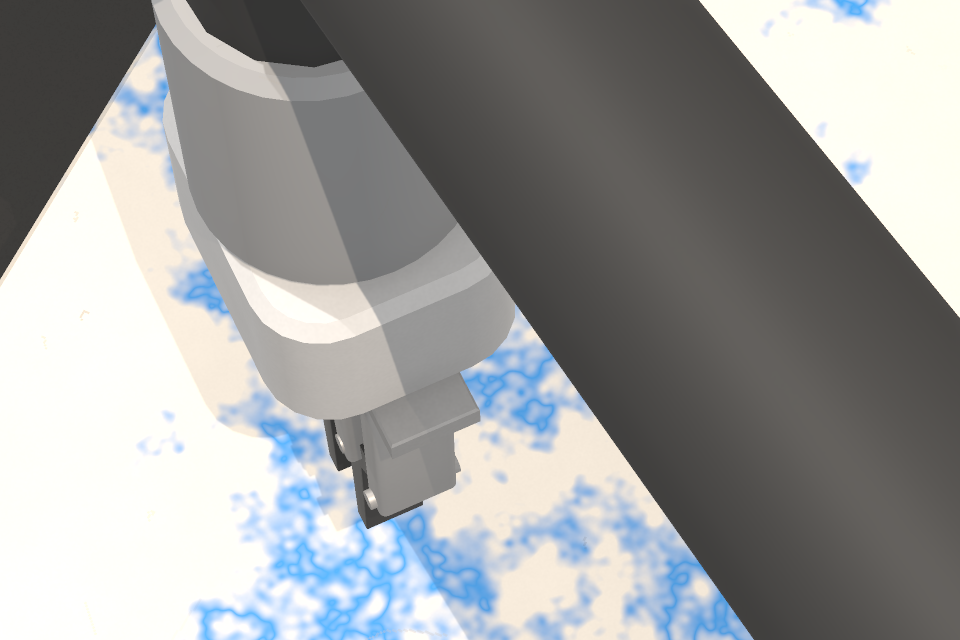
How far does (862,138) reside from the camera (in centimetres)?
102.6

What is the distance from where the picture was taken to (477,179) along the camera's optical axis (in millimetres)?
532

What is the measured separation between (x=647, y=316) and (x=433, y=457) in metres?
0.308

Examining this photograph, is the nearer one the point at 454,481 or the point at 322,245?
the point at 322,245

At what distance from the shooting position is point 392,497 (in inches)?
32.12

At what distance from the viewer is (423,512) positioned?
0.978 meters

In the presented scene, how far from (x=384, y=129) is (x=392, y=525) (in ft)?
0.999

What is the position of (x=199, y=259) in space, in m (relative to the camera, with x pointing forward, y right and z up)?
(1.014, -0.075, 0.016)

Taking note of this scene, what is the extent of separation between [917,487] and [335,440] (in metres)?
0.403

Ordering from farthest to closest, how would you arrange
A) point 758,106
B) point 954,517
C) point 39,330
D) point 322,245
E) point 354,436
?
point 39,330
point 354,436
point 322,245
point 758,106
point 954,517

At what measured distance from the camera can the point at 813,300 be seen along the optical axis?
0.493m

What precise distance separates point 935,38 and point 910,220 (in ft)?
0.189

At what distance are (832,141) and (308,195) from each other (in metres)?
0.350

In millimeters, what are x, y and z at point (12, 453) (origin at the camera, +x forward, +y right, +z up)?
(989, -122, -35)

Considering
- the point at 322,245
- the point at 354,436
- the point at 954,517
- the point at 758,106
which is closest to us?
the point at 954,517

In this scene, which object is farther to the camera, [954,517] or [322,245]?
[322,245]

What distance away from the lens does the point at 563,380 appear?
3.263 feet

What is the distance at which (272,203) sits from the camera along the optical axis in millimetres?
706

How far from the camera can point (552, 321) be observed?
20.51 inches

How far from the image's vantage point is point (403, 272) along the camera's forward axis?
0.735m

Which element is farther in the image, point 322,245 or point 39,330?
point 39,330

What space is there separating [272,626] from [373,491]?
154 millimetres

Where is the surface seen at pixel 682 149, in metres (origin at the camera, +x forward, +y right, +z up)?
(0.513, 0.027, 0.023)
